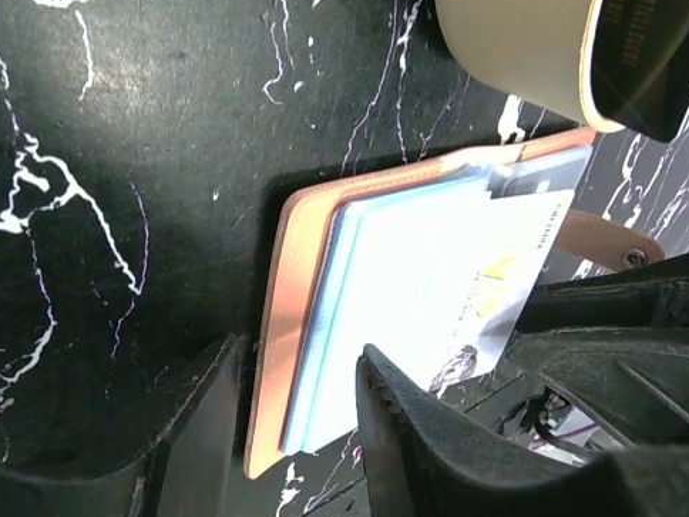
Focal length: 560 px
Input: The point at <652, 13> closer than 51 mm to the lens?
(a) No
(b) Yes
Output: (a)
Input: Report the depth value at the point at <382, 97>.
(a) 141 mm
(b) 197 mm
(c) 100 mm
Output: (a)
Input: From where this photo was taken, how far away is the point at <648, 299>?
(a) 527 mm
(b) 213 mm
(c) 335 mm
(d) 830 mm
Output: (b)
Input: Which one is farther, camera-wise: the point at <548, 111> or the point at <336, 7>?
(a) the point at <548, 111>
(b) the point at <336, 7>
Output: (a)
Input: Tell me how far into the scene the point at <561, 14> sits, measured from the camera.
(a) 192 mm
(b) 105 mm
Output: (b)
